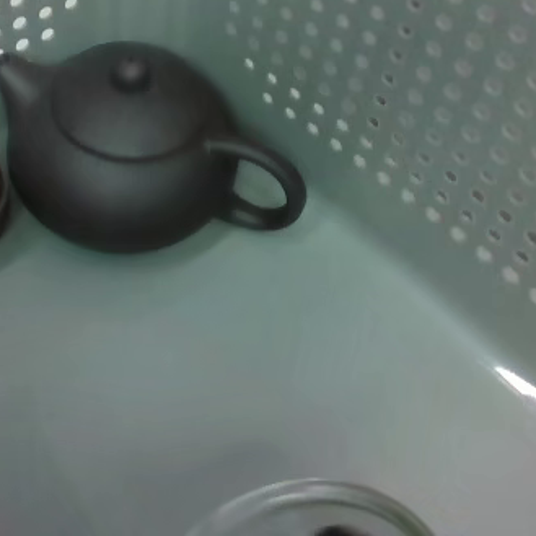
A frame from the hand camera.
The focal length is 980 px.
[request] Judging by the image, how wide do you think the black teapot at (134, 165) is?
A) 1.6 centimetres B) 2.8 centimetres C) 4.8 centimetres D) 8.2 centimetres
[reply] D) 8.2 centimetres
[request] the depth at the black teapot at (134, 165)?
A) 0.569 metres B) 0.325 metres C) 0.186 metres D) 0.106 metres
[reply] B) 0.325 metres
